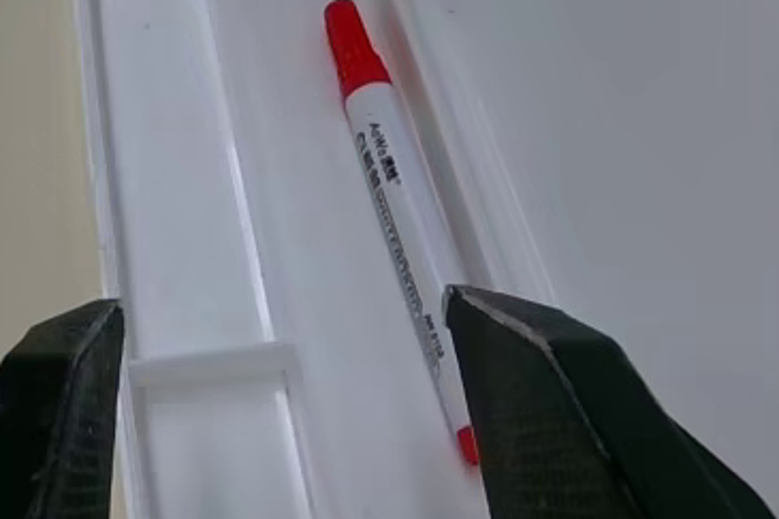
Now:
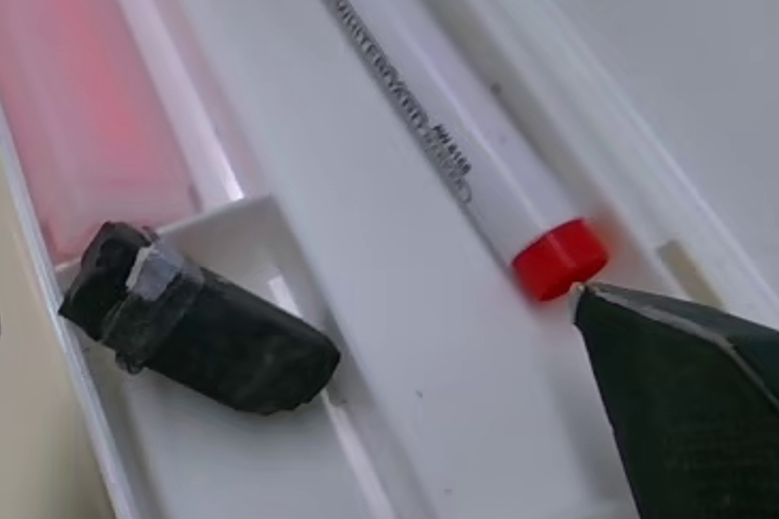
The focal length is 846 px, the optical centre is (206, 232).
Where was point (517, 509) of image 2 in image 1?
out of view
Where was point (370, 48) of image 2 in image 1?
[393, 238]
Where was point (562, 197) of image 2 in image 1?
hidden
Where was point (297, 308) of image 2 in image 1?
[294, 435]
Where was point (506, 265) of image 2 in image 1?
[454, 434]
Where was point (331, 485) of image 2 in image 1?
out of view
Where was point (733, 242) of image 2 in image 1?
hidden
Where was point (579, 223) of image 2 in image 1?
hidden
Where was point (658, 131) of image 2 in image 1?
hidden
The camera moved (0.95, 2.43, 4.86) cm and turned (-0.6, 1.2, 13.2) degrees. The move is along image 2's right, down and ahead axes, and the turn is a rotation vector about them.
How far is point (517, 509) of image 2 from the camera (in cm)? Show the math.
Same point in image 1: out of view, so can't triangulate
Depth ~ 12.4 cm
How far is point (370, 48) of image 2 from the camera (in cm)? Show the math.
Same point in image 1: (393, 238)
Lens distortion: small
Corrected for the turn = (393, 238) rotated by (0.6, -1.2, -13.2) degrees = (370, 189)
Parallax in y = 189 - 48 = 141 px
Pixels from centre = 189 - 232 = -43 px
Depth = (focal length * move down - pixels from centre * move ahead) / parallax = (846 * 2.43 - (-43) * 4.86) / 141 = (2055.78 - (-208.98)) / 141 = 2264.76 / 141 = 16.1 cm
